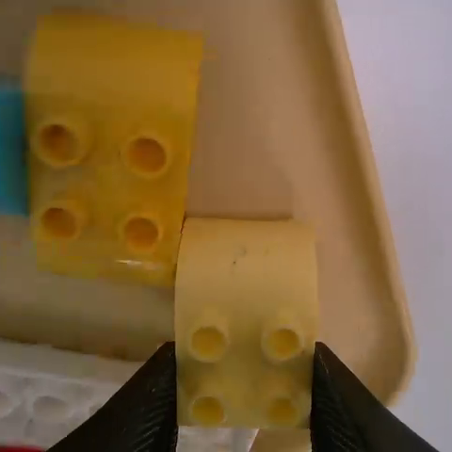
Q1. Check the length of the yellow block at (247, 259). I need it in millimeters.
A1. Around 49 millimeters.

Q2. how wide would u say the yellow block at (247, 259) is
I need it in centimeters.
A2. Around 3.2 centimeters.

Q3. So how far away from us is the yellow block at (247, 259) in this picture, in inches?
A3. Around 3.3 inches.

